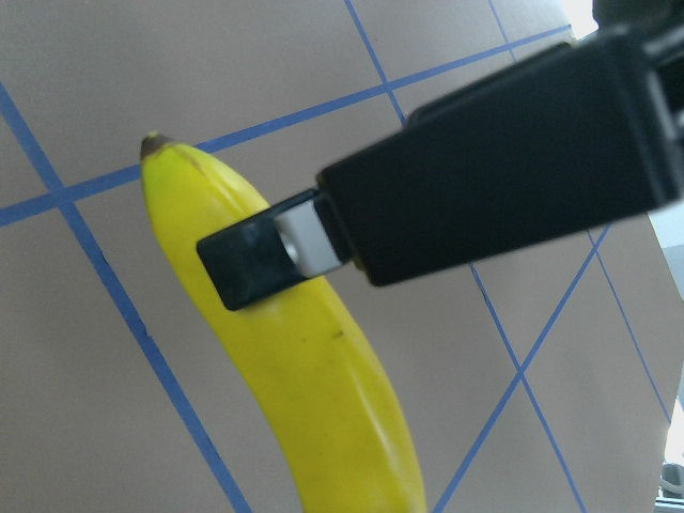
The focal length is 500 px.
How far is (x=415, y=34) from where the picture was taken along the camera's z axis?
659 millimetres

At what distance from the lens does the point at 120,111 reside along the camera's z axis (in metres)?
0.357

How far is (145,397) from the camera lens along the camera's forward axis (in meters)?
0.325

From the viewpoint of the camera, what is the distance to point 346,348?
14.5cm

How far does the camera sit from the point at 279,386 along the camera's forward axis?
14.9cm

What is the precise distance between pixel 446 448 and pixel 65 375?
0.373m

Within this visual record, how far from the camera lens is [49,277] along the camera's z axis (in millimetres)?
303

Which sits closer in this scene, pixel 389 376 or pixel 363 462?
pixel 363 462

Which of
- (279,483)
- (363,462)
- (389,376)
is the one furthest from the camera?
(389,376)

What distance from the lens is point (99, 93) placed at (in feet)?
1.150

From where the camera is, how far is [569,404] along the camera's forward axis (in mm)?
719

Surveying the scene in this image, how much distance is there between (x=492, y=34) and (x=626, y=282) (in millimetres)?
558

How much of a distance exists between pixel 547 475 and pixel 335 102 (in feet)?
1.751

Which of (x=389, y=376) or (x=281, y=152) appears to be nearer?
(x=281, y=152)

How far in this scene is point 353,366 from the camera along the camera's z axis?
0.476ft

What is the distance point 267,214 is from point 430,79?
59.8cm

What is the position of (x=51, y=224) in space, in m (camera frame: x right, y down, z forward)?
(-0.182, -0.021, 0.310)

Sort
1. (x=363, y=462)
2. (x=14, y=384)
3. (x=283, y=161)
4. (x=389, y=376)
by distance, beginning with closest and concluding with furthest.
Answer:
(x=363, y=462), (x=14, y=384), (x=283, y=161), (x=389, y=376)

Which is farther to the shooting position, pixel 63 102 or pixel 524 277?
pixel 524 277

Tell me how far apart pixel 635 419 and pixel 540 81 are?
3.248ft

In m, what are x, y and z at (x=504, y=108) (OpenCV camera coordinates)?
(0.026, -0.024, 0.079)

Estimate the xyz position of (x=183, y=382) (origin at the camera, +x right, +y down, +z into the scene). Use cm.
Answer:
(-11.0, 8.6, 34.5)

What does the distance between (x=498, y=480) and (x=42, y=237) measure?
51.9 centimetres
